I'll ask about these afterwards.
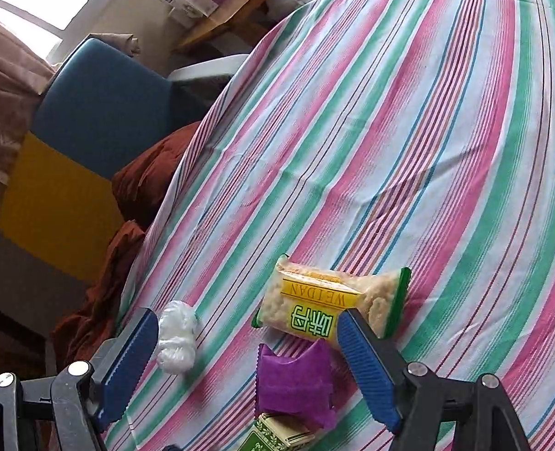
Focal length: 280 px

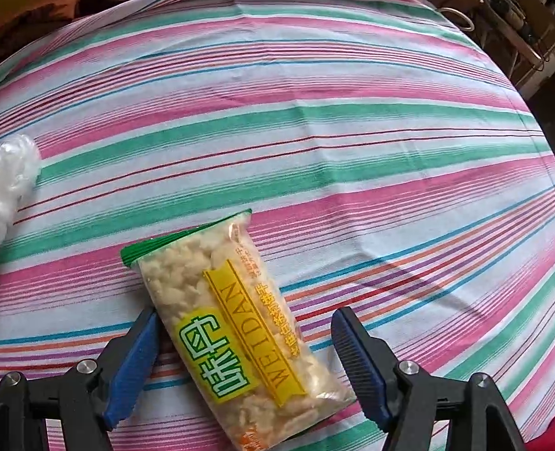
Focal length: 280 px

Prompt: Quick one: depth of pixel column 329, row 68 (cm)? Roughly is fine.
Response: 19 cm.

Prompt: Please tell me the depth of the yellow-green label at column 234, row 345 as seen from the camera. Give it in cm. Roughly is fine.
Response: 10 cm.

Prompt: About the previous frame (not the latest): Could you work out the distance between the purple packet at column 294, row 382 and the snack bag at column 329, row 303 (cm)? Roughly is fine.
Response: 5 cm.

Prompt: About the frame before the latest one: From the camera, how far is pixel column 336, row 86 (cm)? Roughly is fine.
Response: 27 cm.

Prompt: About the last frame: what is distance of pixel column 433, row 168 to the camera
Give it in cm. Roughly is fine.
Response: 17 cm.

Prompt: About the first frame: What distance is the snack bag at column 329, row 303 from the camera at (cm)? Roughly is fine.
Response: 16 cm.

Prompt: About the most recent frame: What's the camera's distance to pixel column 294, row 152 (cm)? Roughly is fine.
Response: 15 cm.

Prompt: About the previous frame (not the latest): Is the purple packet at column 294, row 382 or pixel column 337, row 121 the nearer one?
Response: The purple packet at column 294, row 382.

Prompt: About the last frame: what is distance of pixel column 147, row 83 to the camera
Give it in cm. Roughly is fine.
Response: 16 cm.

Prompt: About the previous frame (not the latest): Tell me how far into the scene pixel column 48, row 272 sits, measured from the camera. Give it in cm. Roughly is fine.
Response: 75 cm.

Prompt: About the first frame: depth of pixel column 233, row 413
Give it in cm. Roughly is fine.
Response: 19 cm.

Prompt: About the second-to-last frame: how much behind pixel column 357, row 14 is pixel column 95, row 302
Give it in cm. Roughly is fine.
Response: 7 cm.

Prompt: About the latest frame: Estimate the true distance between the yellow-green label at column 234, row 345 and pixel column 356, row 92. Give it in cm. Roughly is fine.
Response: 18 cm.

